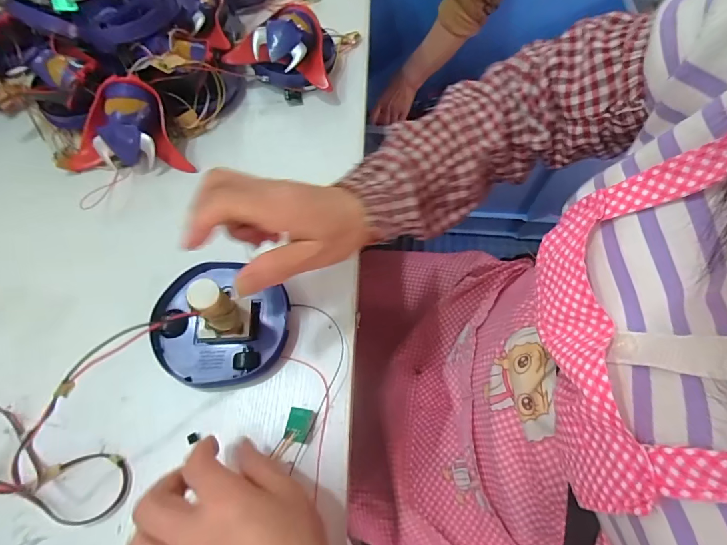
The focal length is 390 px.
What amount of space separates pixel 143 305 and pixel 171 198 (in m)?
0.12

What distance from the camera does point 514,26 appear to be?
757 mm

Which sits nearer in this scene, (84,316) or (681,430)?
(681,430)

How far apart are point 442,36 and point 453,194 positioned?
0.57m

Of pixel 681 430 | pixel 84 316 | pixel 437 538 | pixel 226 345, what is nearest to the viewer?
pixel 681 430

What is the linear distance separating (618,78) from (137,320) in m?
0.46

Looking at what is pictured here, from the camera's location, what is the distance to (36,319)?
37.7cm

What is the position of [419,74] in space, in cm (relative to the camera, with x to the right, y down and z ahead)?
(11.9, -41.5, 78.7)

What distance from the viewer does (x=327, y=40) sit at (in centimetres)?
50.3

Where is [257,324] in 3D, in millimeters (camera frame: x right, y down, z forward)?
(-92, 45, 355)

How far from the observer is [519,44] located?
808 millimetres

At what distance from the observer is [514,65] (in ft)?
1.04

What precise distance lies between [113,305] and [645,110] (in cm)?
48.0

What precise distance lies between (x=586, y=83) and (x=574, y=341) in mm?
191

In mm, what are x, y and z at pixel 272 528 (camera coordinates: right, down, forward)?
(-49, 141, 228)

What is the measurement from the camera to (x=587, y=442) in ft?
0.75

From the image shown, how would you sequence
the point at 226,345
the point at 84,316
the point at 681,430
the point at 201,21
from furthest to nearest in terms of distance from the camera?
the point at 201,21 > the point at 84,316 > the point at 226,345 > the point at 681,430

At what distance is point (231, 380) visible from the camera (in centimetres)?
33.0

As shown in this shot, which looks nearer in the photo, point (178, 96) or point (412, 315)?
point (178, 96)

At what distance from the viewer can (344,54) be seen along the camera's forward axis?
20.13 inches

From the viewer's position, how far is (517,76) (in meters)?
0.32

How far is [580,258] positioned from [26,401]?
17.44 inches
